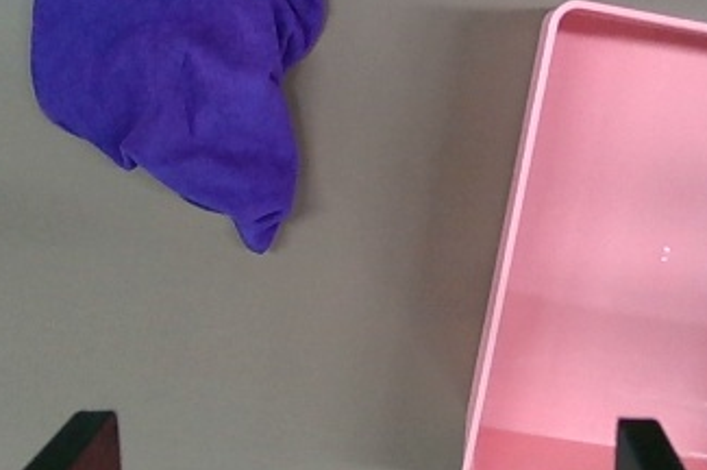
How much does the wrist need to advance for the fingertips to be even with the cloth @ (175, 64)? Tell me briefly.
Still 14.7 inches.
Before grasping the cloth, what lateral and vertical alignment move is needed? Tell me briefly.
Go 5.8 inches to the left and 2.2 inches up.
